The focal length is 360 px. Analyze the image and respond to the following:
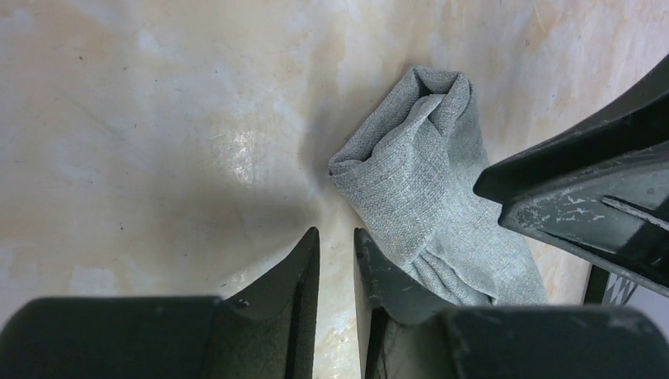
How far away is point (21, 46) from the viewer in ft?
0.29

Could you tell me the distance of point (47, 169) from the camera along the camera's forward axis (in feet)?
0.32

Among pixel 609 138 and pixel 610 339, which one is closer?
pixel 610 339

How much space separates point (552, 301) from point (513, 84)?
0.946ft

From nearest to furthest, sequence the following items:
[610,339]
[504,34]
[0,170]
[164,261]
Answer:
[610,339] → [0,170] → [164,261] → [504,34]

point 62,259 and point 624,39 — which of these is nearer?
point 62,259

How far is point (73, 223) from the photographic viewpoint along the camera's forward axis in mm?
103

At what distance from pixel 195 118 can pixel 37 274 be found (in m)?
0.06

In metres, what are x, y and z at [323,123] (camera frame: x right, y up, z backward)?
(-0.005, 0.028, -0.149)

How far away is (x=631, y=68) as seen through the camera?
384 mm

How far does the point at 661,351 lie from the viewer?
0.102 ft

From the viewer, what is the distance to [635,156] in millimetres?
125

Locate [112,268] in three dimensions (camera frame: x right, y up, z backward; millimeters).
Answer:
(-70, -25, -112)

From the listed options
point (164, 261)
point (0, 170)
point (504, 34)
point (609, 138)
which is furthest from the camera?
point (504, 34)

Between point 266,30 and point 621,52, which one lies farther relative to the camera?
point 621,52

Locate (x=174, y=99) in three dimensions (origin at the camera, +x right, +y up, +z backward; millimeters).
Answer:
(-50, 28, -112)

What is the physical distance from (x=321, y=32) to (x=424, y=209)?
0.08 metres

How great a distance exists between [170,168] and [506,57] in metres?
0.21

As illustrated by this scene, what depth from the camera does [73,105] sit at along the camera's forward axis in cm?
9.7

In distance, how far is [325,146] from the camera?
152 mm

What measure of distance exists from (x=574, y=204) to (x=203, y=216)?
0.14 meters

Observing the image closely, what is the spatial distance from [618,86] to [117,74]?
459 mm

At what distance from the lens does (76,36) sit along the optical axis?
9.4 cm
